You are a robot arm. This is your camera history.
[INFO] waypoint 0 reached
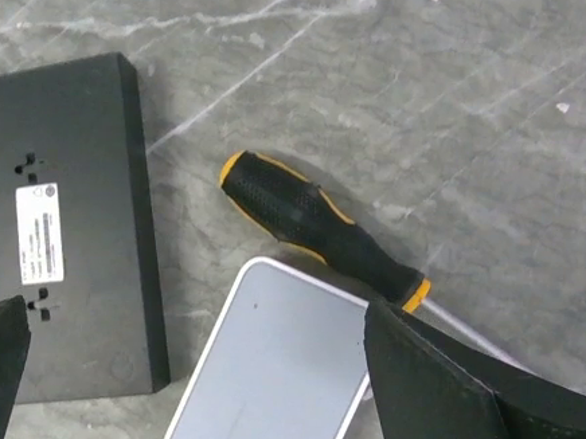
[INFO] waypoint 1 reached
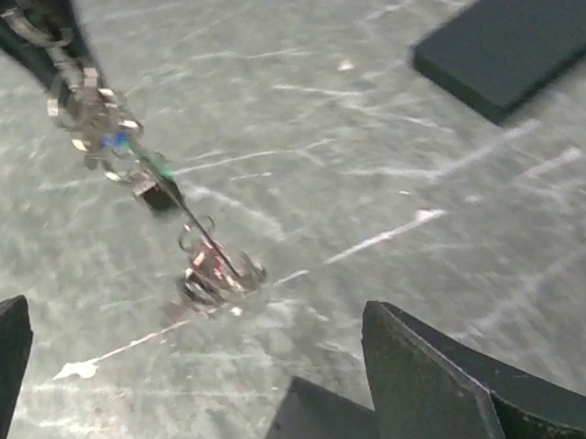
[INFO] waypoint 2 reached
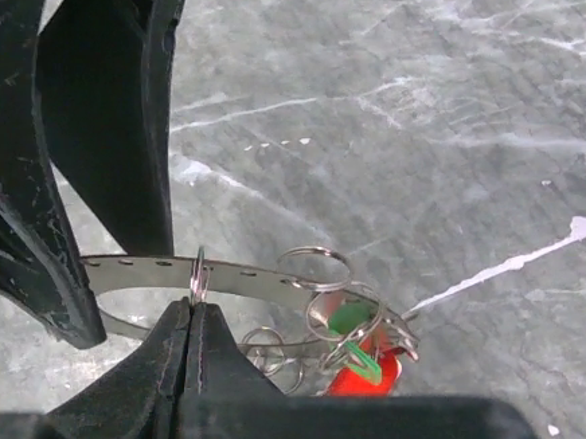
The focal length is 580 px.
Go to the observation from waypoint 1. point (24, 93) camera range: 24 inches
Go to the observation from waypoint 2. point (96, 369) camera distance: 11 inches
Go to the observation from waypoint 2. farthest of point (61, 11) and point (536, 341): Point (536, 341)
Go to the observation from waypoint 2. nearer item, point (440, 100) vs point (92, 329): Point (92, 329)
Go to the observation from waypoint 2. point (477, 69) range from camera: 12 inches
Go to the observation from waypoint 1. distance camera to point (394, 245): 18 inches
